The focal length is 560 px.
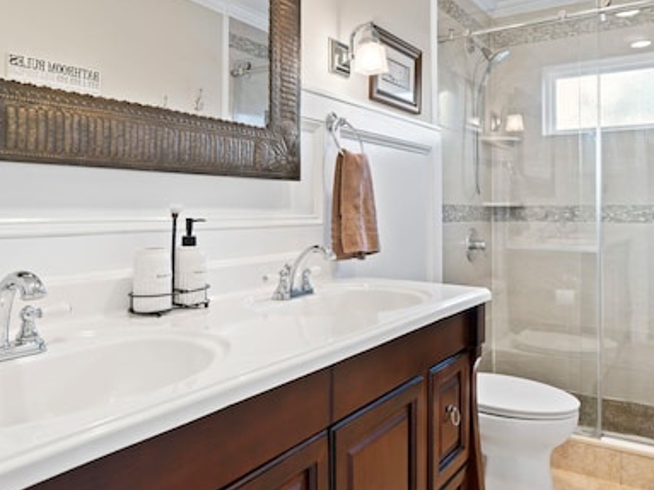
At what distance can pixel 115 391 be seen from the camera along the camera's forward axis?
0.98 m

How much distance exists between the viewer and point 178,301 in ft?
4.20

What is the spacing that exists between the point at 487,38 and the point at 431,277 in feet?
4.82

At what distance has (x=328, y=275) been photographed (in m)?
1.88

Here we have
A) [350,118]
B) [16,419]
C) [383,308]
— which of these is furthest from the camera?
[350,118]

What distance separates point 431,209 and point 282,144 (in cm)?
102

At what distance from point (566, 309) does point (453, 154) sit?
1.04 m

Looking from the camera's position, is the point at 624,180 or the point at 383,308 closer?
the point at 383,308

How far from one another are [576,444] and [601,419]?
295mm

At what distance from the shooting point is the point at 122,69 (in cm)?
123

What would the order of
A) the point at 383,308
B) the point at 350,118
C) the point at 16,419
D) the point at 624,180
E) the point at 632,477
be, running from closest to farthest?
the point at 16,419, the point at 383,308, the point at 350,118, the point at 632,477, the point at 624,180

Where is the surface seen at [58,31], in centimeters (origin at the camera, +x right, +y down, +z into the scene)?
(-53, -42, 112)

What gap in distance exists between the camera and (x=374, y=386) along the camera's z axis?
113 centimetres

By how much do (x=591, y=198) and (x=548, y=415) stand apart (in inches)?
53.3

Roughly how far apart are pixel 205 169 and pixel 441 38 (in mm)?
1681

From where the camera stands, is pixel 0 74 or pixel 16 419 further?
pixel 0 74

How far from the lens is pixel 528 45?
300 centimetres

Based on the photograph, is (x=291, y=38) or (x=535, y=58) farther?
(x=535, y=58)

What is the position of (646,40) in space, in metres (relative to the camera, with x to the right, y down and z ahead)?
(1.61, -1.03, 2.74)

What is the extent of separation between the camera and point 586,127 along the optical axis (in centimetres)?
286

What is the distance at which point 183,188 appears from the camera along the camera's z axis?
1.39m

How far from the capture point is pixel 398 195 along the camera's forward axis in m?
2.26

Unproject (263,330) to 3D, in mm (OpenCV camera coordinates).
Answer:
(-118, 161, 1085)
